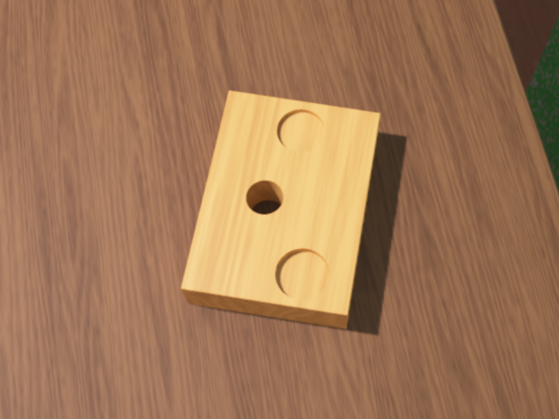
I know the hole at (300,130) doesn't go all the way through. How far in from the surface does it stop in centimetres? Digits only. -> 0.5
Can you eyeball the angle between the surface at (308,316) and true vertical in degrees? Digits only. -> 0
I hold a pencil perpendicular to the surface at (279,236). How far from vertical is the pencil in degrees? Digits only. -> 0
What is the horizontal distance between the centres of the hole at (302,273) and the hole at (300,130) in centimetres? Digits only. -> 11.0
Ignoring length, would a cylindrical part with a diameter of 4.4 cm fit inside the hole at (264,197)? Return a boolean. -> False
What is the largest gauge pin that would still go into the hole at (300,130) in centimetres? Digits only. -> 3.5
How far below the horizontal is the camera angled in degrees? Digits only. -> 67
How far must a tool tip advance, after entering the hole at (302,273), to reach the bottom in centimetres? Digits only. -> 0.6
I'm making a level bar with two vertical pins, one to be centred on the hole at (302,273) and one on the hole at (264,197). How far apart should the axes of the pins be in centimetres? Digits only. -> 6.3
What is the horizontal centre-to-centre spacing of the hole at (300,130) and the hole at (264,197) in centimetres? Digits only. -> 5.9
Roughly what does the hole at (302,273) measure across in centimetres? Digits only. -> 3.7
